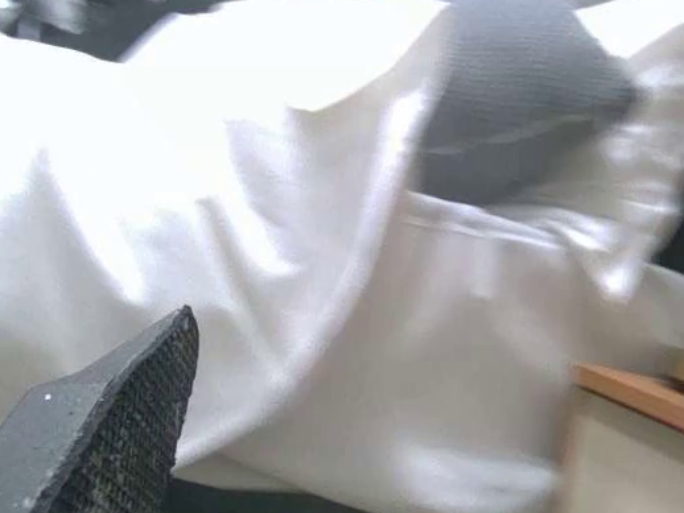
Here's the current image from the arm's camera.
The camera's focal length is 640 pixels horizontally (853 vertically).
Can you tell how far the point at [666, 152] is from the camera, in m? 0.517 m from the camera.
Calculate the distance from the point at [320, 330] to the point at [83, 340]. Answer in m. Approximately 0.135 m.
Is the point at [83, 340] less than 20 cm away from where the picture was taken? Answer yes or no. No
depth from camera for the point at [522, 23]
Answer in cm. Roughly 45.6 cm from the viewpoint.
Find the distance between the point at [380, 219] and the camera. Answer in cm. 39.9 cm or so.
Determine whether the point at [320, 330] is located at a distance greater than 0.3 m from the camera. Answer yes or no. Yes
